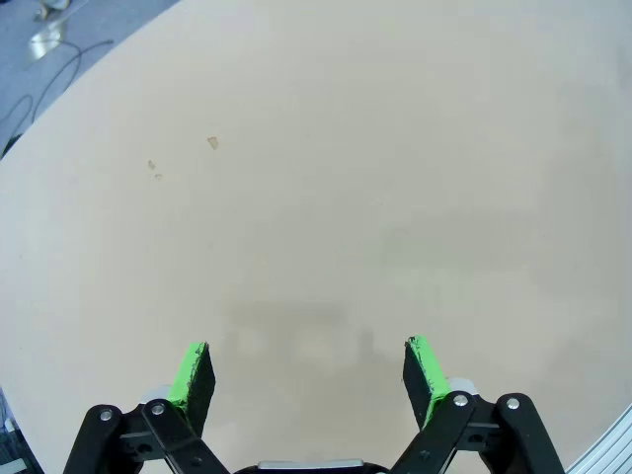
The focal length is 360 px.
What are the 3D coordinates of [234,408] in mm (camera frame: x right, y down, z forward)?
(-55, 122, 245)

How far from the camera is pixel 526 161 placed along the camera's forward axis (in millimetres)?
252

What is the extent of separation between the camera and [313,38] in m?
0.28

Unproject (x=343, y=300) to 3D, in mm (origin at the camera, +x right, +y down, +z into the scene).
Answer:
(25, 39, 249)

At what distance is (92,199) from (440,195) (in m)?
0.29

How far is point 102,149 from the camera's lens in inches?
11.19

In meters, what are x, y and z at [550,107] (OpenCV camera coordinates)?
(0.220, -0.125, 0.256)

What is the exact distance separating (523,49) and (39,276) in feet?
1.69

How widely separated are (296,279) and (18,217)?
0.30m

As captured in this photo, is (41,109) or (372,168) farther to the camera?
(41,109)

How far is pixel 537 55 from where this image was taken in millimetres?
263

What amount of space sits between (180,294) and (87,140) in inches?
7.09

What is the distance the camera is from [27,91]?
142.2 cm

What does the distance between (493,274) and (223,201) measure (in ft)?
0.69

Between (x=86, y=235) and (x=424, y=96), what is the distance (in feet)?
1.02

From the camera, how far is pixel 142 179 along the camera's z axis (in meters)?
0.28

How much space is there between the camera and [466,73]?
26.5 cm

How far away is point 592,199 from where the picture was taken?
0.24 m

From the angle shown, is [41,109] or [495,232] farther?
[41,109]

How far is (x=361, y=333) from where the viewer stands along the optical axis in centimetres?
24.5
